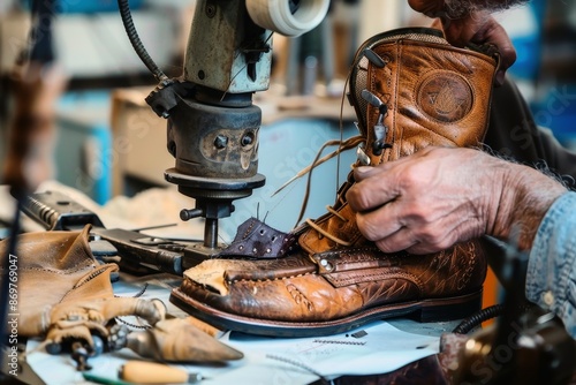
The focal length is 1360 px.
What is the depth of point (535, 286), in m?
1.233
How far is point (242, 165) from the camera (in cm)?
138.5
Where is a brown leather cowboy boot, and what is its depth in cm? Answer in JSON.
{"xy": [332, 243], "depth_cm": 134.4}
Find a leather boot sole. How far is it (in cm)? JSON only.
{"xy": [332, 325], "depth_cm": 129.2}
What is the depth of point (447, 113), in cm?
132.7
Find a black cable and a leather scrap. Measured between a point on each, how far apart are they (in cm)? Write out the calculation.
Black cable: pixel (478, 318), depth ≈ 131.6 cm
Leather scrap: pixel (258, 241), depth ≈ 133.0 cm
Difference in the image plane ≈ 22.5 cm
Depth difference = 133.0 - 131.6 = 1.4 cm
Distance = √(difference in the image plane² + depth difference²) = √(22.5² + 1.4²) = 22.5 cm
